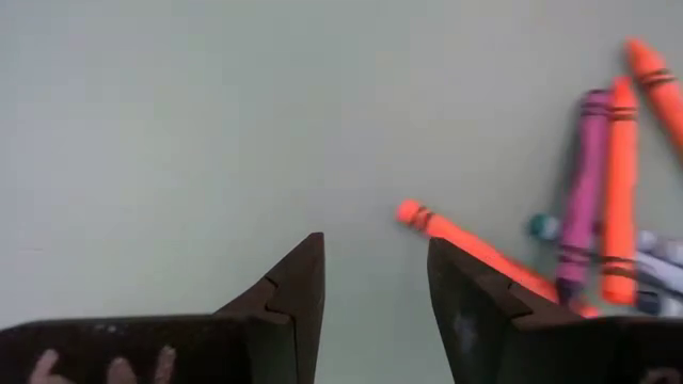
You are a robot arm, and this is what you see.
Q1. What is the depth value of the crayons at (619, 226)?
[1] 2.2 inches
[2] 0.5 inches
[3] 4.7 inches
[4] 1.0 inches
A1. 3

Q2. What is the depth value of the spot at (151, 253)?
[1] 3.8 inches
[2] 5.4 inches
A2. 2

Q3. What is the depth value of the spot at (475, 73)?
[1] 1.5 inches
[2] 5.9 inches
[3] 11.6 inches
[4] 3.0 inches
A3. 2

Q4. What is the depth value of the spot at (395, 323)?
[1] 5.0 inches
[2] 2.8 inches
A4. 1

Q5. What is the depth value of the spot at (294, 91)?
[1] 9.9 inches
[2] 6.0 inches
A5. 2

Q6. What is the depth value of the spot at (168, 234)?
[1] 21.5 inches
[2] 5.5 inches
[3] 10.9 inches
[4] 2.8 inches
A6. 2

